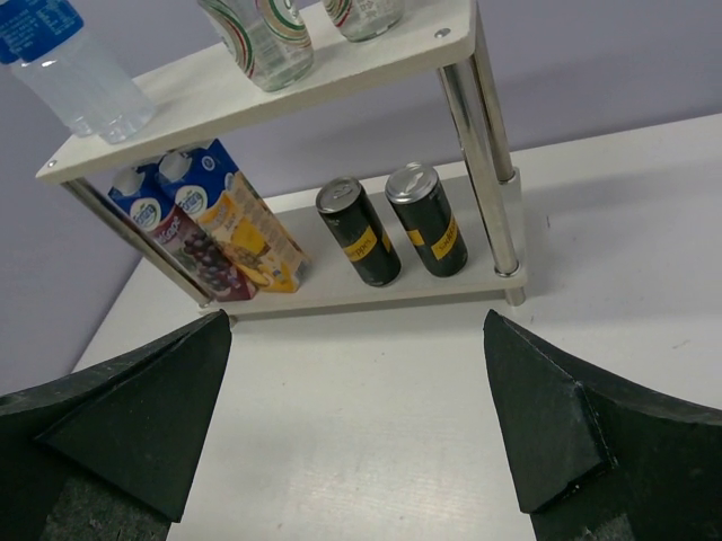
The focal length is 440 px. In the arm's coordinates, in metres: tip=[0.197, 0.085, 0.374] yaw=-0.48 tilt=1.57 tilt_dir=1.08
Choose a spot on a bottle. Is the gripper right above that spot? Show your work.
Bottle: pixel (65, 67)
Going straight down, the gripper lands at: (523, 524)
Offset right in the picture ~ -0.274 m
Offset up in the picture ~ 0.313 m
Picture right, in the arm's axes = (cos(yaw), sin(yaw)) = (cos(-0.48), sin(-0.48)) = (0.887, -0.462)
Picture up, in the arm's axes = (-sin(yaw), cos(yaw)) = (0.462, 0.887)
Move = offset right * picture right + offset up * picture up = -0.274 * (0.887, -0.462) + 0.313 * (0.462, 0.887) = (-0.098, 0.404) m
Goal = tip + move = (0.197, 0.085) + (-0.098, 0.404) = (0.099, 0.489) m
Distance to move = sqrt((-0.098)**2 + 0.404**2) = 0.416 m
Lined up (within 0.02 m)? 0.416 >= 0.02, so no
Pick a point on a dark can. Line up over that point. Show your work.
Dark can: pixel (344, 207)
Going straight down, the gripper lands at: (523, 524)
Offset right in the picture ~ -0.097 m
Offset up in the picture ~ 0.269 m
Picture right, in the arm's axes = (cos(yaw), sin(yaw)) = (cos(-0.48), sin(-0.48)) = (0.887, -0.462)
Picture up, in the arm's axes = (-sin(yaw), cos(yaw)) = (0.462, 0.887)
Move = offset right * picture right + offset up * picture up = -0.097 * (0.887, -0.462) + 0.269 * (0.462, 0.887) = (0.038, 0.283) m
Goal = tip + move = (0.197, 0.085) + (0.038, 0.283) = (0.235, 0.368) m
Distance to move = sqrt(0.038**2 + 0.283**2) = 0.286 m
Lined up already (within 0.02 m)? 0.286 >= 0.02, so no
